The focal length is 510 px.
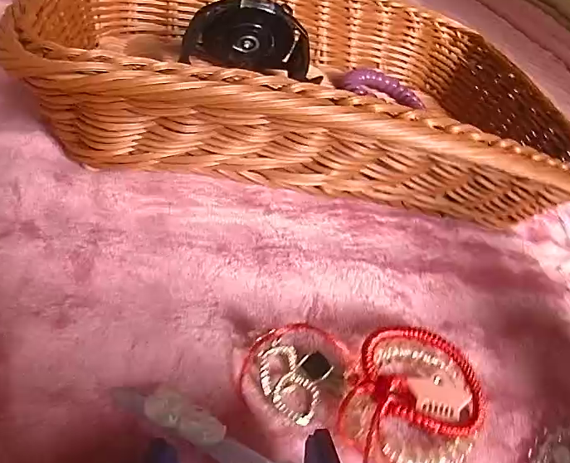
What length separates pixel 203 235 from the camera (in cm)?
18.5

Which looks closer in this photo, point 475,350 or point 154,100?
point 154,100

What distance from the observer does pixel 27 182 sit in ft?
0.582

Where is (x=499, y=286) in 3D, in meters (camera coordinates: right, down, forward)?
(0.100, 0.022, 0.223)

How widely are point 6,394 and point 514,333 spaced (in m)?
0.195

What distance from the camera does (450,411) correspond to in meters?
0.151

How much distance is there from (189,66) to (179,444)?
0.112m

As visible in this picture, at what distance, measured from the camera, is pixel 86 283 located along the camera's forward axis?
0.499 ft

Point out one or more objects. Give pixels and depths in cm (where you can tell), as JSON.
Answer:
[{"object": "pale blue hair clip", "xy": [209, 441], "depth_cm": 12.6}, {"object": "wicker basket", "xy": [292, 142], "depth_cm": 19.0}, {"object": "red cord bracelet", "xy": [421, 395]}, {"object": "purple coil hair tie", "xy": [379, 85]}]

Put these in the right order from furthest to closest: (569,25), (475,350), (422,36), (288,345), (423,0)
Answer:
1. (569,25)
2. (423,0)
3. (422,36)
4. (475,350)
5. (288,345)

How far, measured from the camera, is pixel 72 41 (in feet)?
0.728

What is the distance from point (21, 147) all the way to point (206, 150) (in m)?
0.078

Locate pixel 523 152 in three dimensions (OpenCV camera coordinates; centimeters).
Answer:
(9.9, -3.6, 19.7)

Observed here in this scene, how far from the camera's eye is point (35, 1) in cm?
17.2

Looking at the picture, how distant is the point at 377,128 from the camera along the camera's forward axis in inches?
6.83

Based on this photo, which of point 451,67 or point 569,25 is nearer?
point 451,67

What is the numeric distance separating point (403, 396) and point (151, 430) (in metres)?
0.076

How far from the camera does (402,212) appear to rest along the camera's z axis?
0.239 m
